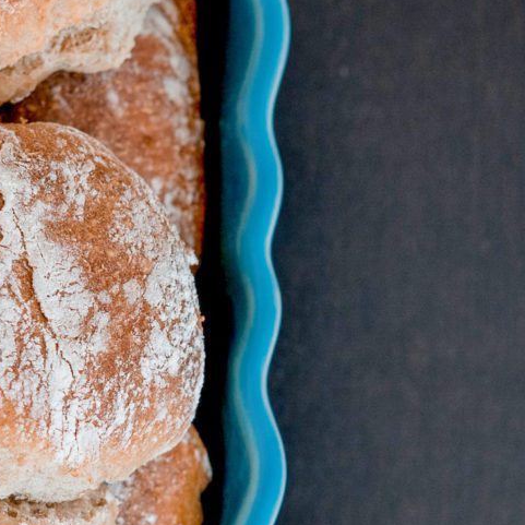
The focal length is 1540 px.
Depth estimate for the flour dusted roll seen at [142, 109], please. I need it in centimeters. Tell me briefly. Its depth is about 39.0 cm.
